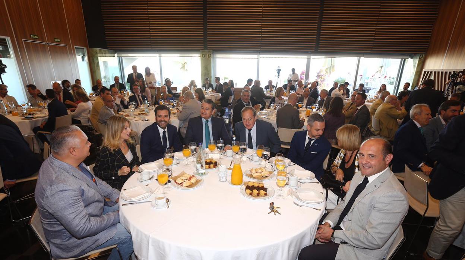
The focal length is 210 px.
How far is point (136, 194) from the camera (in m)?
1.923
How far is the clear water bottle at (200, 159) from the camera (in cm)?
235.4
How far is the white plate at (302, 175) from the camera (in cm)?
231.2
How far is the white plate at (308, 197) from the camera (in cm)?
195.2
